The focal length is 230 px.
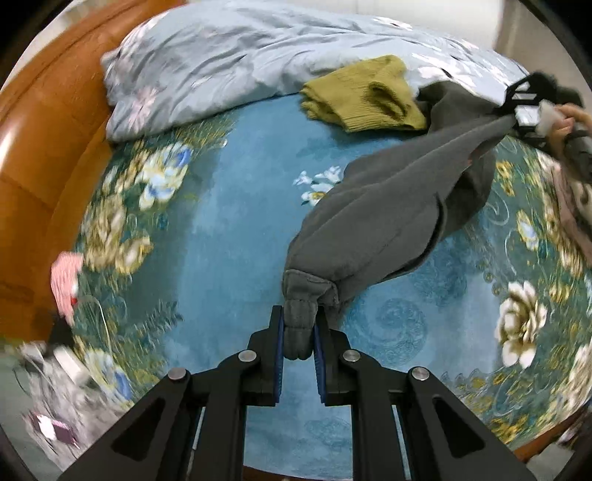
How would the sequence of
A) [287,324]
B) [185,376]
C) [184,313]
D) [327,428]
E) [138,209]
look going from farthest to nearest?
[138,209], [184,313], [327,428], [287,324], [185,376]

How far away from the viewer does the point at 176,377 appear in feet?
0.20

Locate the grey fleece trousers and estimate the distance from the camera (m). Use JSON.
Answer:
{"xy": [389, 214], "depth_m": 0.112}

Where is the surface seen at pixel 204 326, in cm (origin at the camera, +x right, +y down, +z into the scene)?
(-15.7, 13.0, 35.3)

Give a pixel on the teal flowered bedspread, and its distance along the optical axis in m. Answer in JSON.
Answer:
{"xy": [229, 221], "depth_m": 0.414}

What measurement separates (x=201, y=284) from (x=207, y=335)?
3.64 inches

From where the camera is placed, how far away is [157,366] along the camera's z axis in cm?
33.7

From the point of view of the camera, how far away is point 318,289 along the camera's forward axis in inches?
4.24

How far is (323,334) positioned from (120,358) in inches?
20.40

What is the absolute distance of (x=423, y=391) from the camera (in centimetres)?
5.5

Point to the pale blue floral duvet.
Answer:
(236, 55)

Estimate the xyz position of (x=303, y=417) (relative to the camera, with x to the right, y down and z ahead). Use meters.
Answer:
(0.011, 0.253, 0.278)

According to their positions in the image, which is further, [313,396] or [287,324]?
[313,396]

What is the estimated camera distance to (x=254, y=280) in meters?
0.37

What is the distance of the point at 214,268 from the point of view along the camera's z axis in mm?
386

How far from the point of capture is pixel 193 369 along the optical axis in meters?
0.33

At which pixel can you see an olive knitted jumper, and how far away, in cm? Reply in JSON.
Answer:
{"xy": [365, 94], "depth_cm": 38.4}

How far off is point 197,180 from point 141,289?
0.892ft

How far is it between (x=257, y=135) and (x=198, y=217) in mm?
238

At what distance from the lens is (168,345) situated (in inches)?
13.78

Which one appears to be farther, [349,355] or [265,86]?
[265,86]
